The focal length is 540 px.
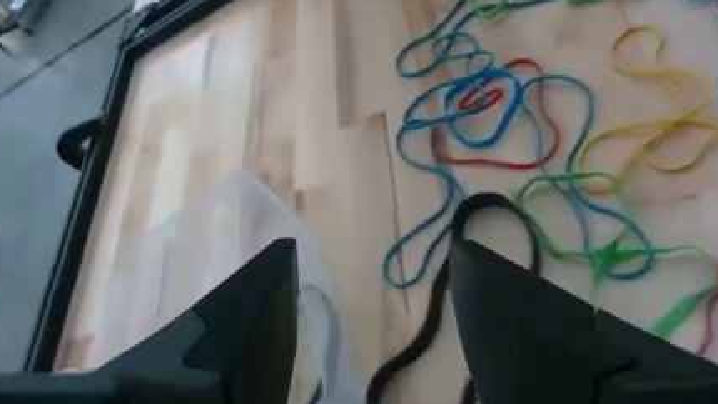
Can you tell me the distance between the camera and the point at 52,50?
3.371 meters

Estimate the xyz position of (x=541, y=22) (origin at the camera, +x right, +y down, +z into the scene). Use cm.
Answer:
(13.0, -12.8, 38.5)

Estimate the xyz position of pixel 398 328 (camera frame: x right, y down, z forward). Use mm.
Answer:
(23, 76, 335)

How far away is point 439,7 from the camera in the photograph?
44.8 centimetres

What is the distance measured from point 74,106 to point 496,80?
2951 millimetres

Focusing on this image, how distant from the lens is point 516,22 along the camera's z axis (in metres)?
0.397

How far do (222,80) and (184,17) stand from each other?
16.2 cm

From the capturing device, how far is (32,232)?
7.854ft

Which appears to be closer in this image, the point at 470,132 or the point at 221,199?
the point at 470,132

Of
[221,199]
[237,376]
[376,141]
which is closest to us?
[237,376]

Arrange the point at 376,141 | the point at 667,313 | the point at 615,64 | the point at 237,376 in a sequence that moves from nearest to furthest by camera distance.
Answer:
the point at 237,376
the point at 667,313
the point at 615,64
the point at 376,141

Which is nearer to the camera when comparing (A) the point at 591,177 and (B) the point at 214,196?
(A) the point at 591,177

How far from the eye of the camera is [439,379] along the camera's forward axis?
1.011 ft

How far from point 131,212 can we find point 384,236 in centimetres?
30.9

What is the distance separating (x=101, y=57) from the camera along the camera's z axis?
2918mm

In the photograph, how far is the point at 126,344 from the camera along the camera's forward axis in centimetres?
45.6

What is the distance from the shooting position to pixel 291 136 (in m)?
0.471

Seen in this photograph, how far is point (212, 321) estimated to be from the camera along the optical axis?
0.232 ft

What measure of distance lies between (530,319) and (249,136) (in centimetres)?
45.2

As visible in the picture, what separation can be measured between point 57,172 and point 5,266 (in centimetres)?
48.6

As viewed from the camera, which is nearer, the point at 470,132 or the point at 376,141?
the point at 470,132

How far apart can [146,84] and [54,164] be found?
2.322 m

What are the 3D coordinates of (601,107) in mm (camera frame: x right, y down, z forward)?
(146, -57, 332)
